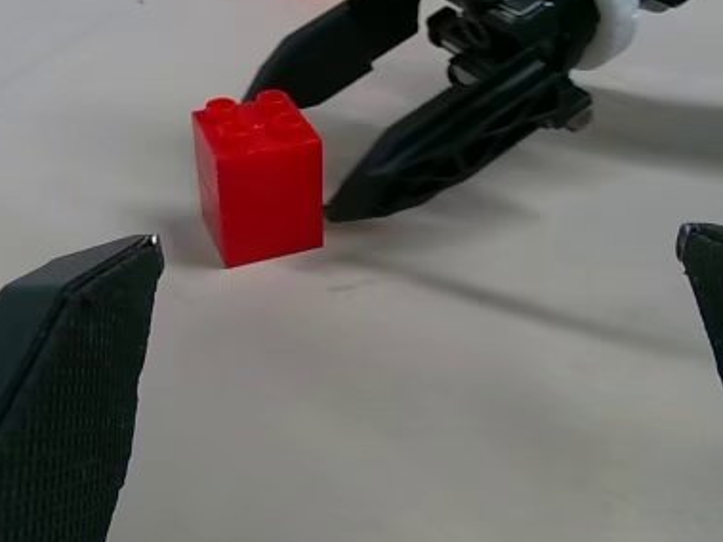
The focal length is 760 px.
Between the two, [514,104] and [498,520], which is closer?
[498,520]

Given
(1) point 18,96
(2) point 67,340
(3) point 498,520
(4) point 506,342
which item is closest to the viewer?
(2) point 67,340

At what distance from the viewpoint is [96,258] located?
88 mm

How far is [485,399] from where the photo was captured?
0.597 ft

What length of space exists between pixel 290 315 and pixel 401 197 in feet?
0.161

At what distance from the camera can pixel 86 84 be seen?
323 millimetres

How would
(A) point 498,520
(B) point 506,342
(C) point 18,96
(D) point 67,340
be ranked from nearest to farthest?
(D) point 67,340, (A) point 498,520, (B) point 506,342, (C) point 18,96

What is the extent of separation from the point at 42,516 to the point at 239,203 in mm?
148

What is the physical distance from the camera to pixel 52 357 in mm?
69

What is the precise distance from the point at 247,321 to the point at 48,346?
134 millimetres

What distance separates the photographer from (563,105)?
222 millimetres

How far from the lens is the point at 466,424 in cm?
17.6

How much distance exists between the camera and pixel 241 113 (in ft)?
0.714

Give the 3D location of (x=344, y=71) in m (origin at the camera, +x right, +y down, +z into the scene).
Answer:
(-0.006, -0.073, 0.269)

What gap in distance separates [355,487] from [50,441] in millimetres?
101

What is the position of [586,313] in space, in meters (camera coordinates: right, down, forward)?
(0.061, 0.011, 0.207)

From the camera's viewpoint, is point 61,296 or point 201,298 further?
point 201,298

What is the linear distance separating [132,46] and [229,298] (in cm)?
20.4

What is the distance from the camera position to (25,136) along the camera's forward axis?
0.284 meters

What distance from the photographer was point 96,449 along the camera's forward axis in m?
0.079

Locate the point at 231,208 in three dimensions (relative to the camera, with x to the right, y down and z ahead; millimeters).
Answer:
(-36, -18, 209)

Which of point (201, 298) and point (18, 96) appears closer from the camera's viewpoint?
point (201, 298)
